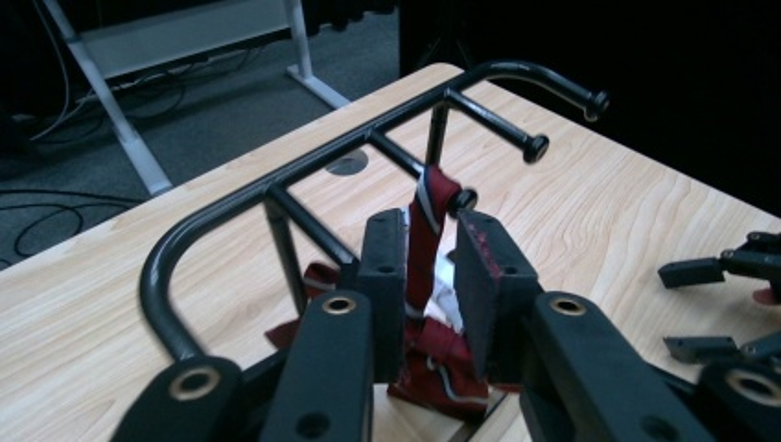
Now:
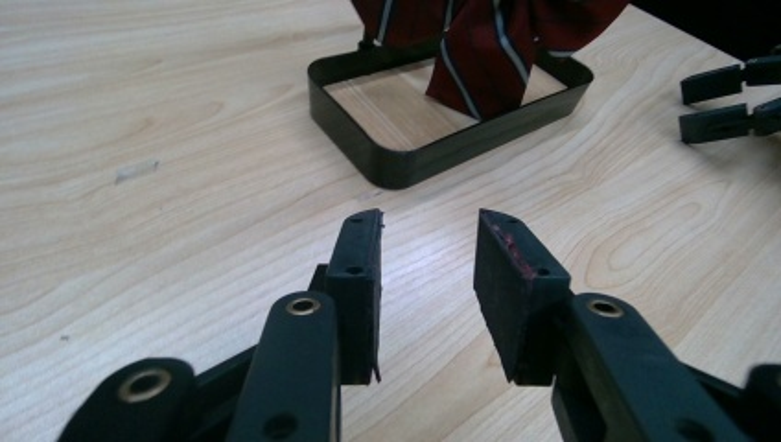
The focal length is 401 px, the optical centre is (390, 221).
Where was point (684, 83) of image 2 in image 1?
[661, 274]
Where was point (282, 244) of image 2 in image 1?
out of view
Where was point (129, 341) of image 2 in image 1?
out of view
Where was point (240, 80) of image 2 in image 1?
hidden
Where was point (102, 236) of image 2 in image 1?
out of view
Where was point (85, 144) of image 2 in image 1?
out of view
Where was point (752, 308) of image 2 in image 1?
out of view
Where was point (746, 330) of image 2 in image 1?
out of view
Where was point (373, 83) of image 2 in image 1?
hidden
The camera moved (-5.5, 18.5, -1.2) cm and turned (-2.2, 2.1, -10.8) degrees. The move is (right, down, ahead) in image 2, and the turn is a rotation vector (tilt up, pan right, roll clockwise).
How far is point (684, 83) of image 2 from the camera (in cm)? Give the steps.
In image 1: (661, 274)
Lens distortion: small
Without the rotation = (661, 274) rotated by (2.2, -2.1, 10.8) degrees = (626, 304)
Disparity in y = 304 − 83 = 221 px
Pixels from centre = 304 − 221 = 83 px
Depth = (focal length × move down − pixels from centre × move ahead) / disparity = (401 × 18.5 − 83 × (-1.2)) / 221 = (7418.5 − (-99.6)) / 221 = 7518.1 / 221 = 34.0 cm
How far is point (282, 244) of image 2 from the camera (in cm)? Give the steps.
In image 1: out of view, so can't triangulate
Depth by eye ≈ 19.9 cm
